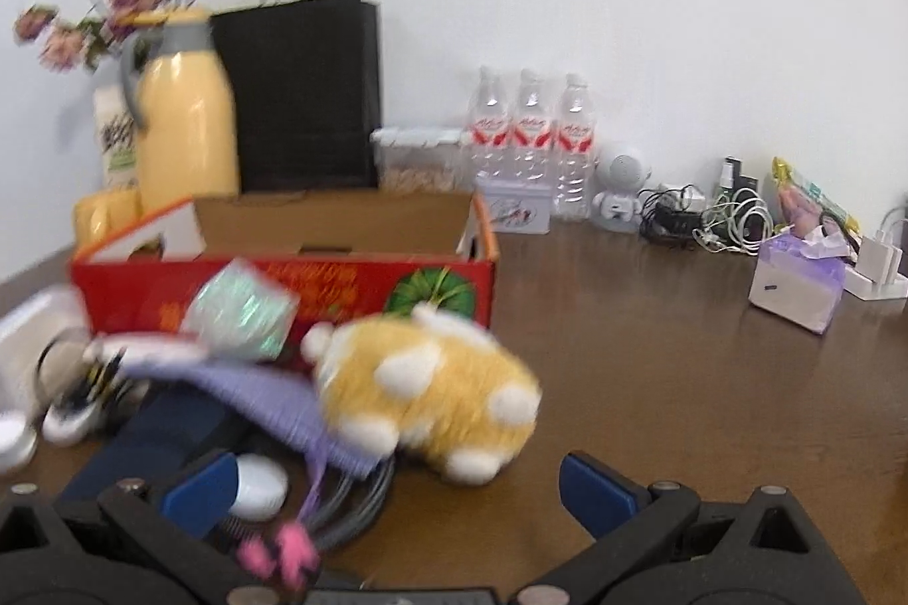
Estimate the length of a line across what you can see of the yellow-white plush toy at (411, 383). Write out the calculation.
Physical size ≈ 10.9 cm
Edges: (301, 347), (534, 423)
Size in the image = √((534 - 301)² + (423 - 347)²) = 245 px
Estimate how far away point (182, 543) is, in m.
0.067
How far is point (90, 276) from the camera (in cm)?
32.5
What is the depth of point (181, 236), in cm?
49.5
